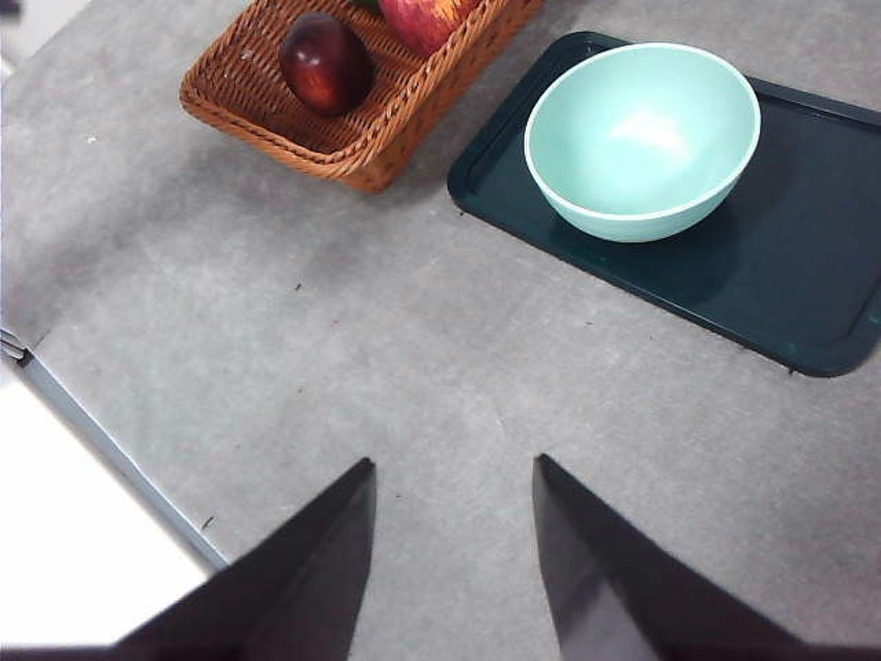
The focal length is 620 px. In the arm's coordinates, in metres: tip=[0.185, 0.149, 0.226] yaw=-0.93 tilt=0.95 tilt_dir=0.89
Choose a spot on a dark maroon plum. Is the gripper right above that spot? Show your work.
Dark maroon plum: at (326, 65)
Where the gripper would land: (586, 606)
Gap right in the image ≈ -0.134 m
Gap up in the image ≈ 0.338 m
Image right, in the arm's axes = (cos(yaw), sin(yaw)) = (cos(-0.93), sin(-0.93)) = (0.598, -0.802)
Image up, in the arm's axes = (-sin(yaw), cos(yaw)) = (0.802, 0.598)
Move = gap right × image right + gap up × image up = -0.134 × (0.598, -0.802) + 0.338 × (0.802, 0.598) = (0.191, 0.310) m
Goal = tip + move = (0.185, 0.149) + (0.191, 0.310) = (0.376, 0.459) m
Length of the move = √(0.191² + 0.310²) = 0.364 m
Lined up (within 0.02 m)? 0.364 ≥ 0.02, so no
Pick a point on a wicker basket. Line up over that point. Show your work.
Wicker basket: at (269, 116)
Where the gripper would land: (586, 606)
Gap right in the image ≈ -0.209 m
Gap up in the image ≈ 0.360 m
Image right, in the arm's axes = (cos(yaw), sin(yaw)) = (cos(-0.93), sin(-0.93)) = (0.598, -0.802)
Image up, in the arm's axes = (-sin(yaw), cos(yaw)) = (0.802, 0.598)
Move = gap right × image right + gap up × image up = -0.209 × (0.598, -0.802) + 0.360 × (0.802, 0.598) = (0.164, 0.383) m
Goal = tip + move = (0.185, 0.149) + (0.164, 0.383) = (0.349, 0.532) m
Length of the move = √(0.164² + 0.383²) = 0.417 m
Lined up before the move (within 0.02 m)? 0.417 ≥ 0.02, so no
